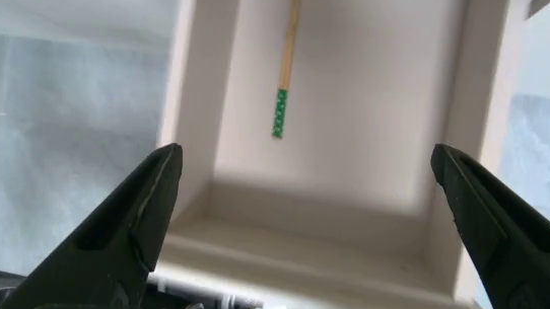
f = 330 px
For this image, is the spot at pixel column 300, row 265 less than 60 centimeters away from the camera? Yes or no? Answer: Yes.
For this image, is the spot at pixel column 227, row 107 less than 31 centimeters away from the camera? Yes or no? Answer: No.
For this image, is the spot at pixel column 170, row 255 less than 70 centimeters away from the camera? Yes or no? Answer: Yes.
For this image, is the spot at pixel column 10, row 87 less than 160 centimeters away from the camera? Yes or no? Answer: Yes.
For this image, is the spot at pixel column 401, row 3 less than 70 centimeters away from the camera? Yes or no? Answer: Yes.
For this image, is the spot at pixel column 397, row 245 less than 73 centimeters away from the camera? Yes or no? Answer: Yes.
